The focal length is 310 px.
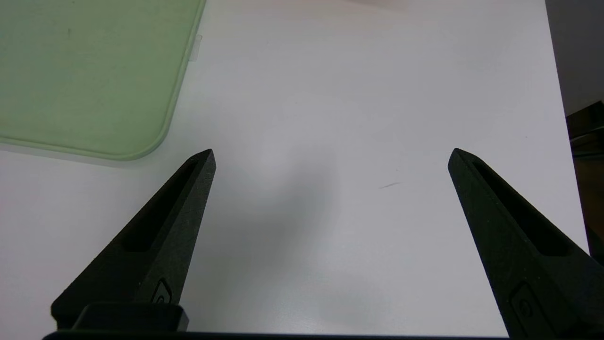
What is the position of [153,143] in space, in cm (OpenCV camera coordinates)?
(-12.4, -2.3, 24.9)

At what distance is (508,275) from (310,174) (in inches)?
7.70

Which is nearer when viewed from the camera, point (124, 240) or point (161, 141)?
point (124, 240)

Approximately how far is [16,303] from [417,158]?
331 mm

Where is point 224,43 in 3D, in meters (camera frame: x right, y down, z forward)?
(-0.077, -0.125, 0.295)

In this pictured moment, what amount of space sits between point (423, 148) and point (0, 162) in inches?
13.86

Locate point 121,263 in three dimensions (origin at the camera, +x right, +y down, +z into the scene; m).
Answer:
(-0.041, 0.021, 0.069)

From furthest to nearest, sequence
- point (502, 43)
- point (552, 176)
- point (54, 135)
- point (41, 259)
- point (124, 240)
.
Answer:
point (502, 43)
point (552, 176)
point (54, 135)
point (41, 259)
point (124, 240)

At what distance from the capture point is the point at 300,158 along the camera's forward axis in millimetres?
272

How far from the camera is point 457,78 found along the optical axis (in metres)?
0.330

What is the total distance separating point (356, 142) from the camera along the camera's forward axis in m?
0.286

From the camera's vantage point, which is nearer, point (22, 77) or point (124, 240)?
point (124, 240)

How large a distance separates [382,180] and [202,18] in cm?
23.4

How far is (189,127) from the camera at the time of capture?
26.3 centimetres

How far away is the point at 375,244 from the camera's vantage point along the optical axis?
0.259 metres

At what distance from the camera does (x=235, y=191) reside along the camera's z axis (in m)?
0.253

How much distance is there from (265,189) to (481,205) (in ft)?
0.606

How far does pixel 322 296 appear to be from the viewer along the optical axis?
0.785 feet

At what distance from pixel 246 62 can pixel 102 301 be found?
0.266 meters

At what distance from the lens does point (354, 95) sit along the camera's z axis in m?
0.301

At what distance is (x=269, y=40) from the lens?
0.997 ft

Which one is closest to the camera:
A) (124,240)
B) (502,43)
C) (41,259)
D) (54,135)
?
(124,240)

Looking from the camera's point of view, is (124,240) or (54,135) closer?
(124,240)
